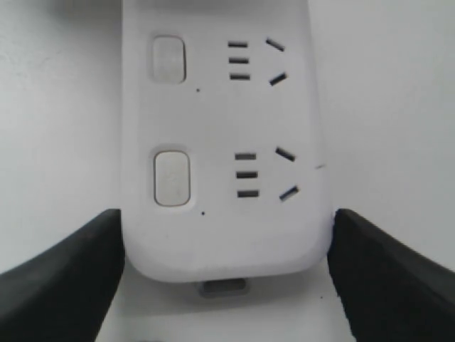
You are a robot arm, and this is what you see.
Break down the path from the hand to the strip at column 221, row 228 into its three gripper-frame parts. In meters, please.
Head 0.003 m left, 0.012 m up and 0.007 m back.
